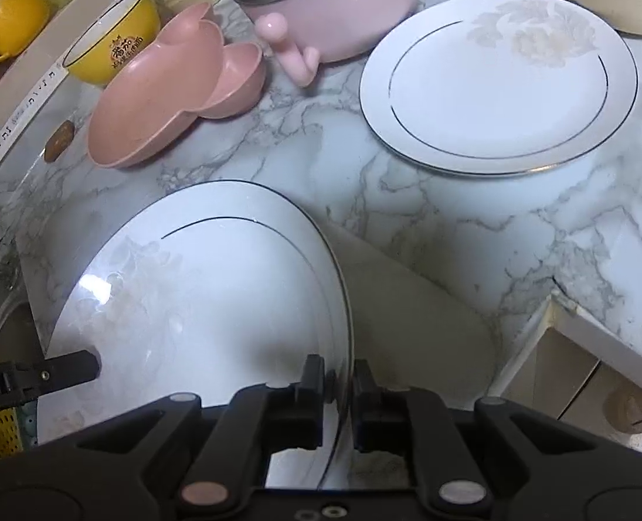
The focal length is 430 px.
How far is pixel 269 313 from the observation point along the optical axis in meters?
0.181

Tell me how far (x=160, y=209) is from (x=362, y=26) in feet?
0.529

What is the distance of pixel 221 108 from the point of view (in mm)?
281

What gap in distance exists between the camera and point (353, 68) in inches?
10.76

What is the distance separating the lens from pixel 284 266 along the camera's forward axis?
0.179 meters

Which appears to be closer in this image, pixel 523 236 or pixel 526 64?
pixel 523 236

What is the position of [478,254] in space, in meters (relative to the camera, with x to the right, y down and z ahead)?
(0.068, -0.003, 0.179)

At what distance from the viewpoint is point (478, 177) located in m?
0.195

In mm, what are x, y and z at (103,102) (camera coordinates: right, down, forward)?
(-226, -163, 388)

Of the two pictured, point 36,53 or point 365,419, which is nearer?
point 365,419

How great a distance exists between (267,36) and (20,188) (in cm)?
47.1

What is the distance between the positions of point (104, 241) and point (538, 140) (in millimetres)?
309

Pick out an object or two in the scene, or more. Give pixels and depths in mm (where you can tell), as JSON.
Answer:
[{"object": "pink steel-lined pot", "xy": [338, 2], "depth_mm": 219}, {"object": "thin dark ring", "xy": [230, 218]}, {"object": "smaller matching plate", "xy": [496, 83], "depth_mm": 213}, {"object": "pink fish-shaped dish", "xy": [157, 101], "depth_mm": 377}]

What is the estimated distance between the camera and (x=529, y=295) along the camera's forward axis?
16.1 centimetres

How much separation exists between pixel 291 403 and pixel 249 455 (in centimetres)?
3.1

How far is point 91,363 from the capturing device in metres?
0.199

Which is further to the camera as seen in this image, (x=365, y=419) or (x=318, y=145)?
(x=318, y=145)

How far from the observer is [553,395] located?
0.144 m
